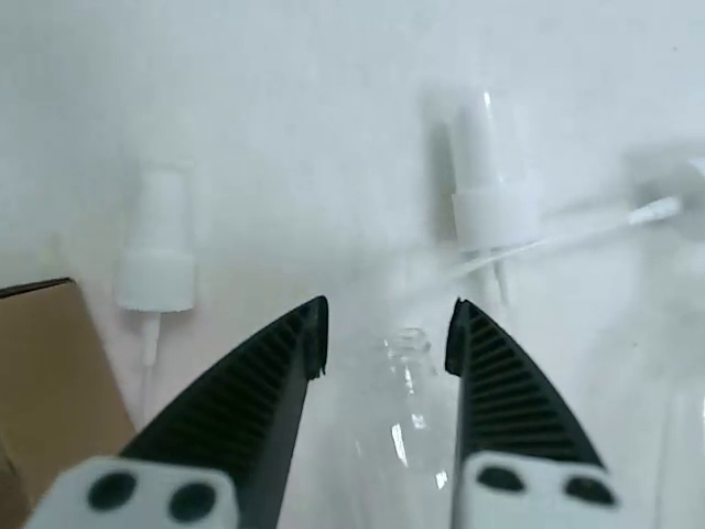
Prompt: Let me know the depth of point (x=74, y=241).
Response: around 17.4 centimetres

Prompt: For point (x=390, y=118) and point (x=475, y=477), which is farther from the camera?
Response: point (x=390, y=118)

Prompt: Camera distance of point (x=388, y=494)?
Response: around 18.1 centimetres

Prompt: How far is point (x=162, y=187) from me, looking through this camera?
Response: around 16.9 centimetres

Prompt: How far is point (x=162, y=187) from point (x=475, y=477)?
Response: around 13.8 centimetres

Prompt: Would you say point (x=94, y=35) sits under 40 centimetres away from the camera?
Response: yes

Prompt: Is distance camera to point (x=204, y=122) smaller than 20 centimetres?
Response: yes

